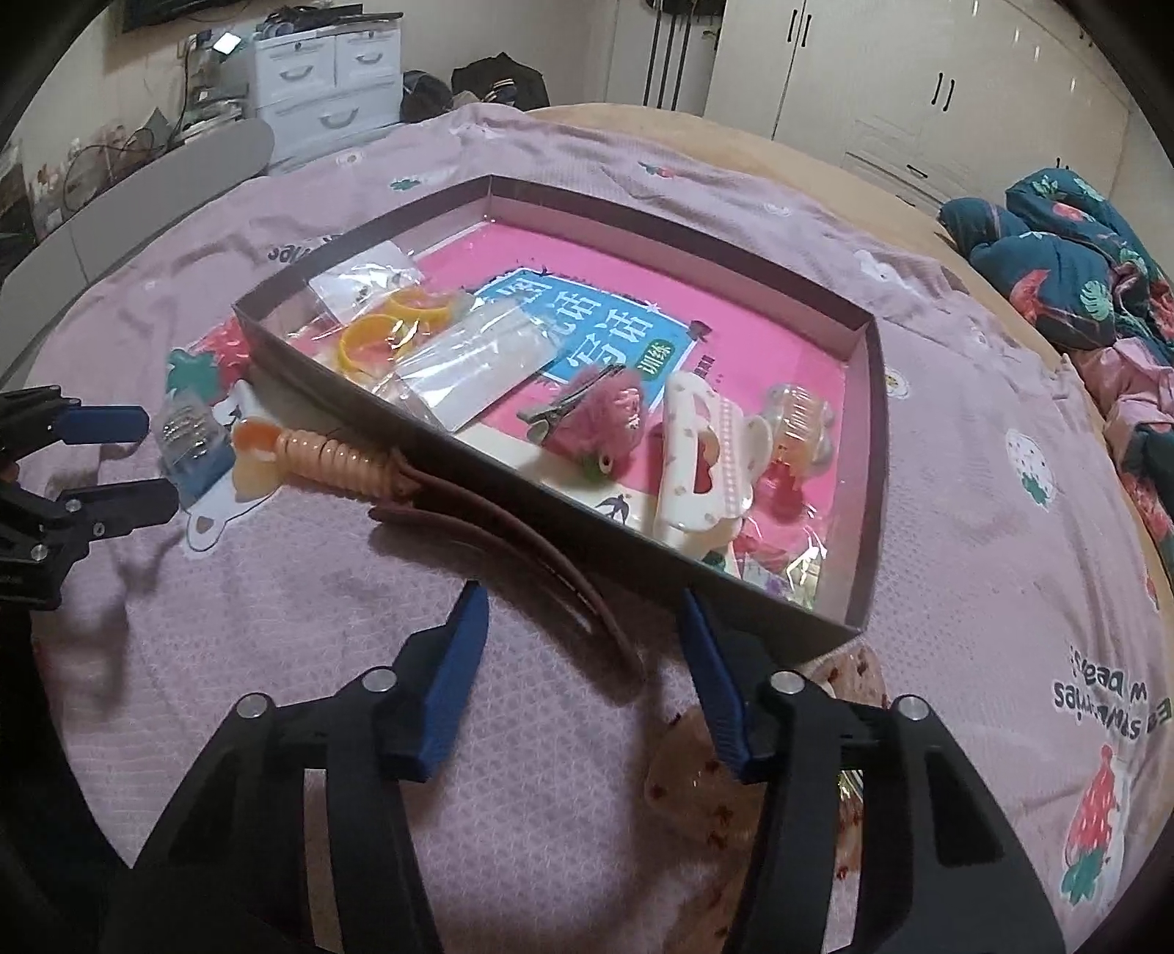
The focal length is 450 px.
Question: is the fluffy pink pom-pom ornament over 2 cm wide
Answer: Yes.

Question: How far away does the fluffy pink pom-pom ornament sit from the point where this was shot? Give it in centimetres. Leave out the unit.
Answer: 15.8

